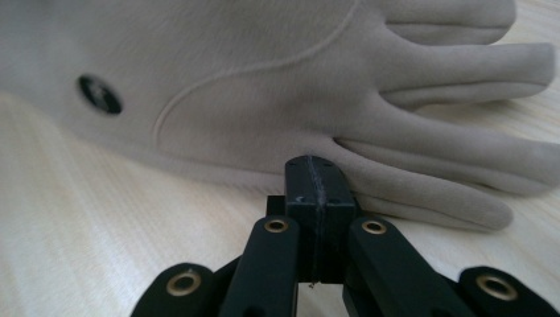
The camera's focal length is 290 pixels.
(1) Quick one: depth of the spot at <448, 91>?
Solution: 10.0 cm
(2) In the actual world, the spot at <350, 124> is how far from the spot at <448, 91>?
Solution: 3.8 cm
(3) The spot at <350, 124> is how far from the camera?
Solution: 9.5 cm
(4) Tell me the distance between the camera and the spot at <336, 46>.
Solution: 8.6 cm
